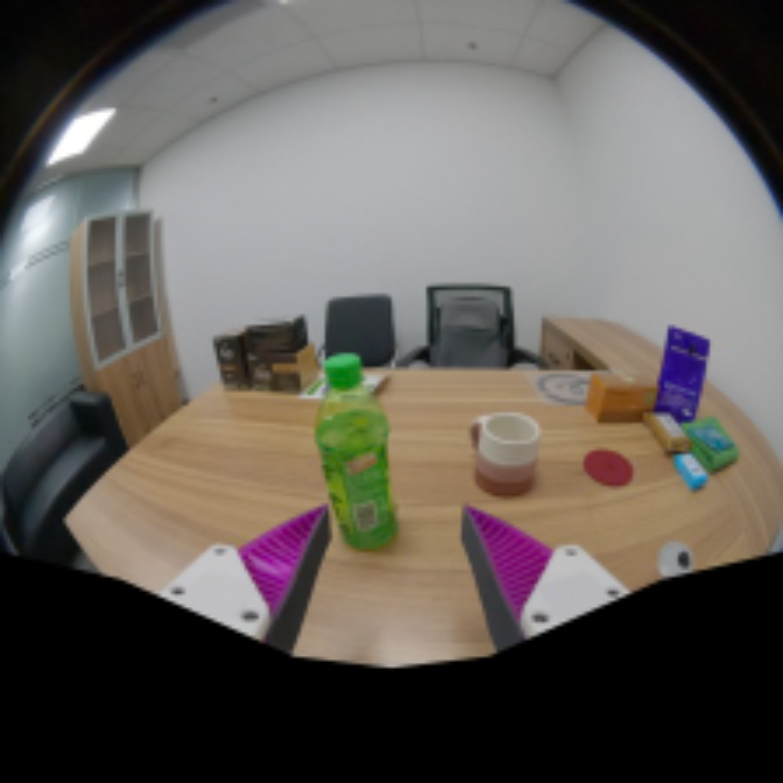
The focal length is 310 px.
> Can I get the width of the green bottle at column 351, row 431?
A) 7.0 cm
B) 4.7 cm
B
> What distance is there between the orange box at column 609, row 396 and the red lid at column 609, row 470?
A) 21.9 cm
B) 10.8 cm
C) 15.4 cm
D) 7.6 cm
C
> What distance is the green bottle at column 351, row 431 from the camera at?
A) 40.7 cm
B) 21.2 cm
B
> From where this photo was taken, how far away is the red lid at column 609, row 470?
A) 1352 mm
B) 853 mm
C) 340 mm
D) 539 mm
C
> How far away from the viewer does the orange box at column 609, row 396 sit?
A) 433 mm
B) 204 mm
A
